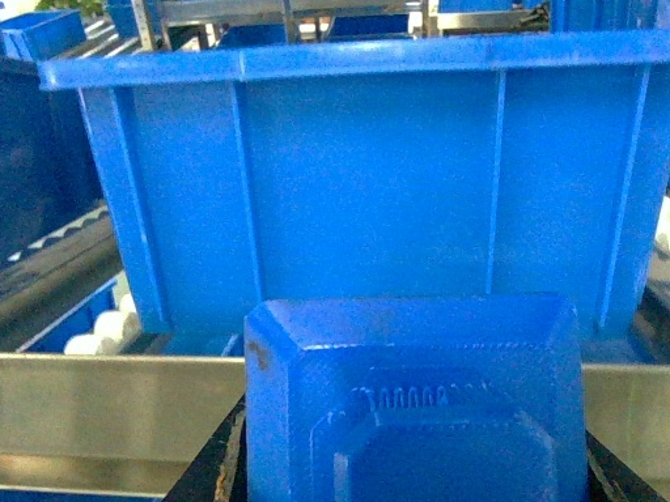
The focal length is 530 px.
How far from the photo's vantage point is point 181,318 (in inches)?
13.97

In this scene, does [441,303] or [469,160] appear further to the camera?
[469,160]

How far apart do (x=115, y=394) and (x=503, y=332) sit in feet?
0.928

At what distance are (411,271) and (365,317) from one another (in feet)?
0.804

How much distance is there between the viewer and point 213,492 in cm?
6.5

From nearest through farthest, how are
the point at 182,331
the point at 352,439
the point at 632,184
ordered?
the point at 352,439 < the point at 632,184 < the point at 182,331

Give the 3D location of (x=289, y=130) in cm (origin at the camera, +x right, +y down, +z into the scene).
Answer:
(-2.5, -6.6, 29.3)

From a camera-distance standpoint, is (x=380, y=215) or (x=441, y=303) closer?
(x=441, y=303)

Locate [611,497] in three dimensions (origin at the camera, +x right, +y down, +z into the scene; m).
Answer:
(0.035, 0.032, 0.064)

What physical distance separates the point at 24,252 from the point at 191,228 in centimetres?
30.0

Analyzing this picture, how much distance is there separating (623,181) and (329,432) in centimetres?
27.4

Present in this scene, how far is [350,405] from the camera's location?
6.5 cm

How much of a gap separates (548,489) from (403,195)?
0.795 ft

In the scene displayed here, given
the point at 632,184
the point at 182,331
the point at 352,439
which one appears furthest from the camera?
the point at 182,331

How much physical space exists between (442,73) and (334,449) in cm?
24.5

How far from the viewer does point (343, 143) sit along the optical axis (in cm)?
29.2

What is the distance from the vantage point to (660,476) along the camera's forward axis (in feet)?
0.841

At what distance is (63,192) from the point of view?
61.9 cm

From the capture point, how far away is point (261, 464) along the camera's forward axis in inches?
2.65

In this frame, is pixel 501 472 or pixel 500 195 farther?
pixel 500 195

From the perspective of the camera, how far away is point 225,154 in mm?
304

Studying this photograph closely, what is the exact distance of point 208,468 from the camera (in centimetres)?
7.0

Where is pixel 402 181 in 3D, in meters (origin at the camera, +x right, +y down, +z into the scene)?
(0.037, -0.039, 0.295)
